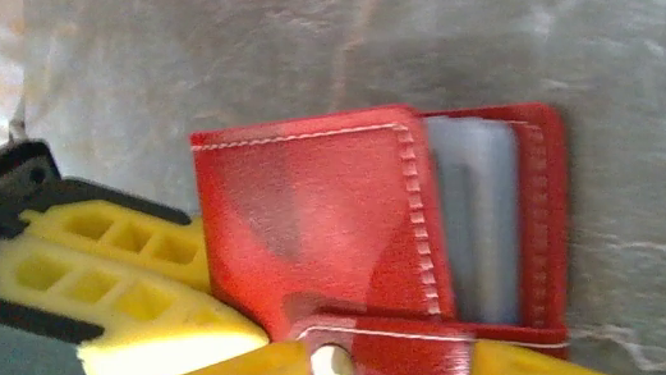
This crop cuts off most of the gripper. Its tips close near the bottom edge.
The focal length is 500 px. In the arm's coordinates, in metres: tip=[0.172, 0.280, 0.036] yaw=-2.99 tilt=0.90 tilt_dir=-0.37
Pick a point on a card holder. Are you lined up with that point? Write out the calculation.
Card holder: at (312, 232)
Where the gripper would land if it went straight down: (398, 361)
Gap right in the image ≈ -0.017 m
Gap up in the image ≈ 0.024 m
Image right, in the arm's axes = (cos(yaw), sin(yaw)) = (cos(-2.99), sin(-2.99)) = (-0.989, -0.151)
Image up, in the arm's axes = (-sin(yaw), cos(yaw)) = (0.151, -0.989)
Move = gap right × image right + gap up × image up = -0.017 × (-0.989, -0.151) + 0.024 × (0.151, -0.989) = (0.020, -0.021) m
New position = tip + move = (0.172, 0.280) + (0.020, -0.021) = (0.192, 0.259) m
Distance to move = √(0.020² + (-0.021)²) = 0.029 m
Lined up (within 0.02 m)? 0.029 ≥ 0.02, so no
